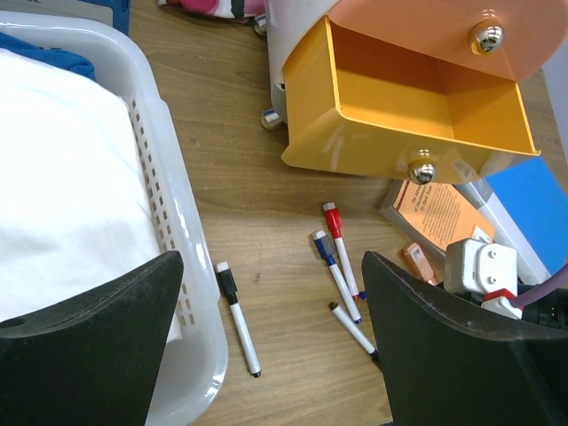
If this photo were flipped left-to-right, would the chrome knob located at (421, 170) appear to the left or right of the blue-capped marker located at (322, 241)?
a: right
b: left
b

If the photo were cut vertically halfway between the red marker located at (330, 210) and the chrome knob, would the chrome knob be on the left or right piece?
a: right
b: left
a

If you index the photo as a matrix with rows counted from the top, does the chrome knob sit in a later row than the blue-capped marker located at (322, 241)?
a: yes
b: no
b

